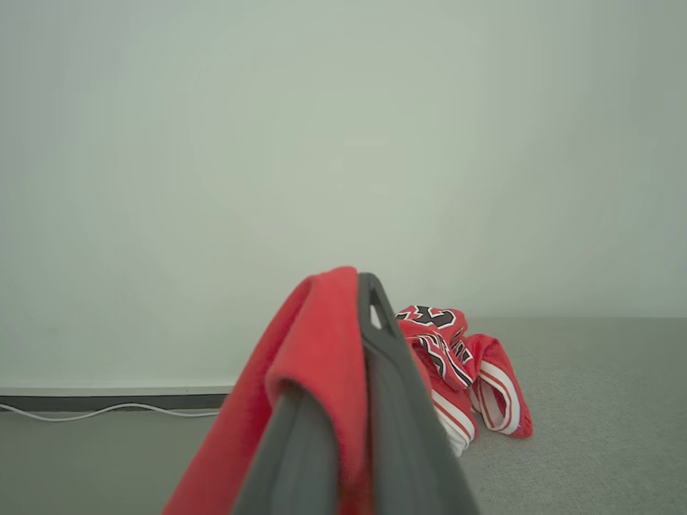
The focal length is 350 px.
Say whether the spot at (239, 64) sits closer to the lens than the spot at (262, 316) does. (yes/no) Yes.
Say whether the spot at (87, 406) sits closer to the lens than the spot at (327, 19) does. (yes/no) No.
How far is the spot at (15, 267) from me, looking through this camera, in centimetres? Leave out the unit. 57.9
quick q: the spot at (139, 170) under 70 cm from the cam? (yes/no) Yes.
